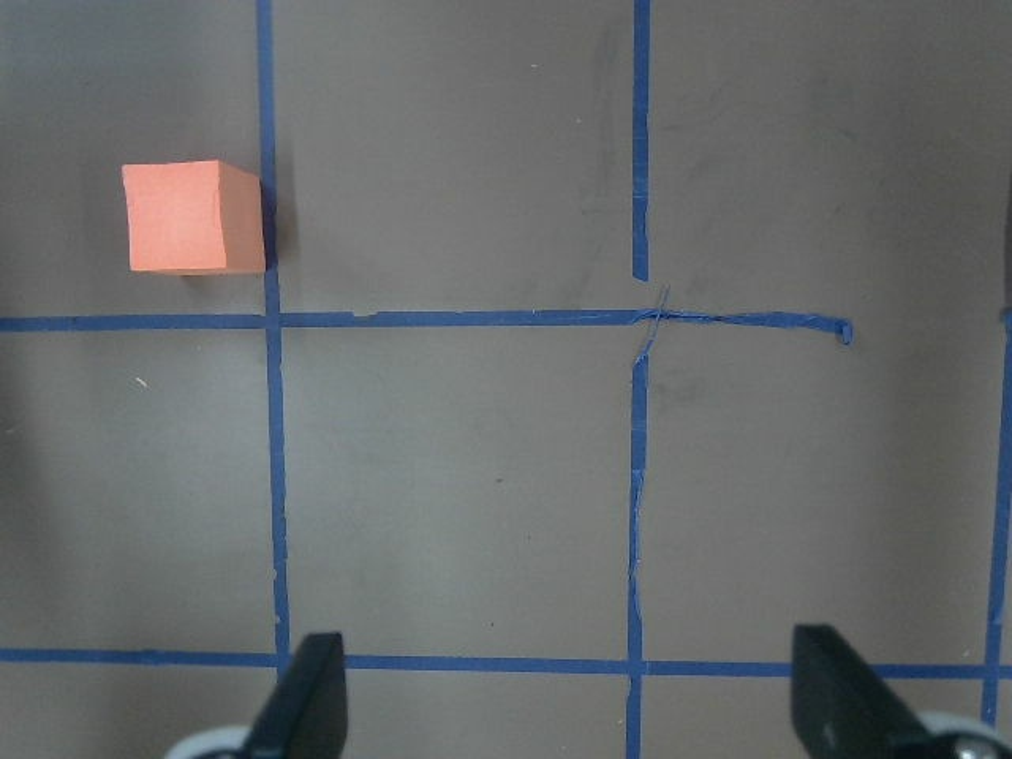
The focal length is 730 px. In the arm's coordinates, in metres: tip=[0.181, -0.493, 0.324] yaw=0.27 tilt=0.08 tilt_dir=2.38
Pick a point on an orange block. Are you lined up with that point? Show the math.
Orange block: at (195, 214)
Where the gripper would land: (553, 452)
Gap right in the image ≈ -0.204 m
Gap up in the image ≈ 0.151 m
Image right, in the arm's axes = (cos(yaw), sin(yaw)) = (cos(0.27), sin(0.27)) = (0.964, 0.267)
Image up, in the arm's axes = (-sin(yaw), cos(yaw)) = (-0.267, 0.964)
Move = gap right × image right + gap up × image up = -0.204 × (0.964, 0.267) + 0.151 × (-0.267, 0.964) = (-0.237, 0.091) m
Target = tip + move = (0.181, -0.493) + (-0.237, 0.091) = (-0.056, -0.402) m
Length of the move = √((-0.237)² + 0.091²) = 0.254 m
Lined up (within 0.02 m)? 0.254 ≥ 0.02, so no
